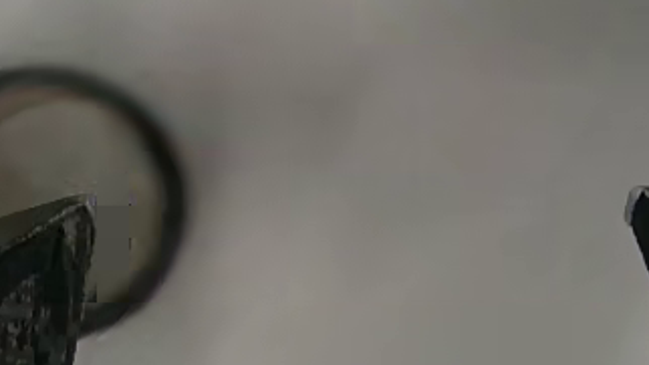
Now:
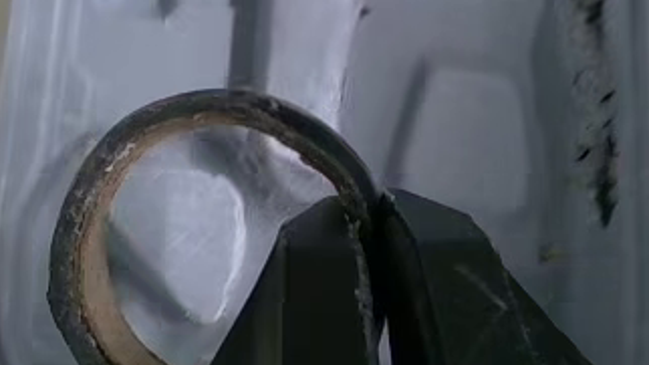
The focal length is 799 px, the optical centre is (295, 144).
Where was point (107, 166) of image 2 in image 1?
moved
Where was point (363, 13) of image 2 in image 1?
out of view
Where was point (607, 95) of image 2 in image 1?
out of view
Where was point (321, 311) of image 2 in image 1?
on the gripper
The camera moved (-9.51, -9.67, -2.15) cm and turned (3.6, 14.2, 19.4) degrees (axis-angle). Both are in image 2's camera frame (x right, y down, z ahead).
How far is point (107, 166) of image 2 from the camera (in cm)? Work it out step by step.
In image 1: it moved, so can't triangulate
Depth by eye ≈ 10.1 cm
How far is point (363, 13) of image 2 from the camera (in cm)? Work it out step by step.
In image 1: out of view, so can't triangulate
Depth by eye ≈ 15.1 cm
